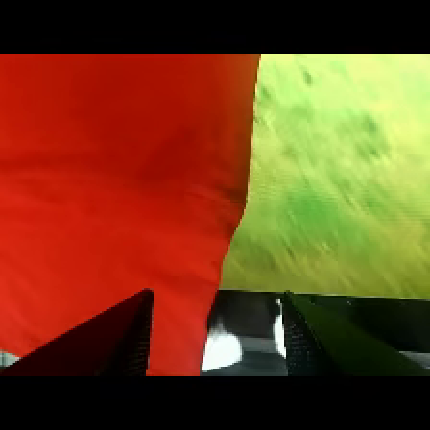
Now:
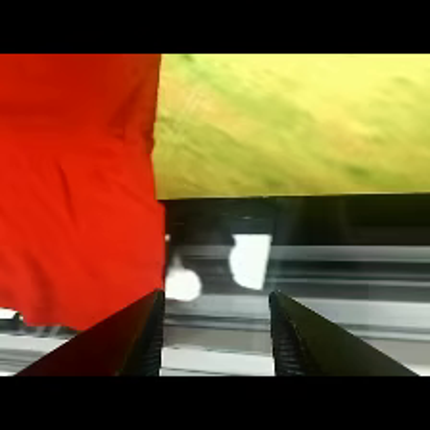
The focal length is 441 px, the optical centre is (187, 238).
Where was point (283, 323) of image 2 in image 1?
on the gripper
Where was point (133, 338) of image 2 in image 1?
on the gripper
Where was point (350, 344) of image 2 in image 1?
on the gripper
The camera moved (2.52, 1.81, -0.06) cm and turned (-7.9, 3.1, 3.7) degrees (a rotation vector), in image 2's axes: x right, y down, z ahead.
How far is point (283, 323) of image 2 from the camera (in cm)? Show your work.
Same point in image 1: it moves with the camera, so can't triangulate
Depth by eye ≈ 14.6 cm
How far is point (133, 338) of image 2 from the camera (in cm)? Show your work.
Same point in image 1: it moves with the camera, so can't triangulate
Depth by eye ≈ 12.3 cm
